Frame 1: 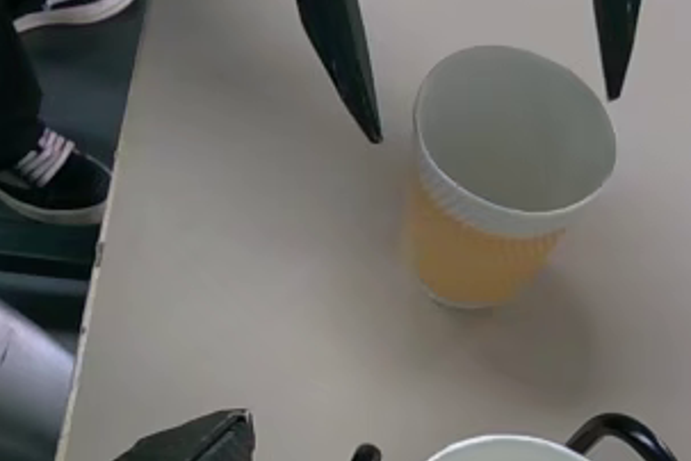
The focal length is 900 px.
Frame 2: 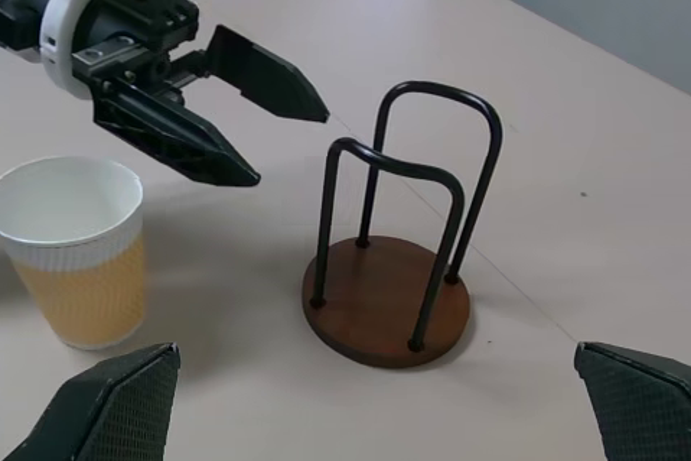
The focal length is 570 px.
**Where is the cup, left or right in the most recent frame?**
left

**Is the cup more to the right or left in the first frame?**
right

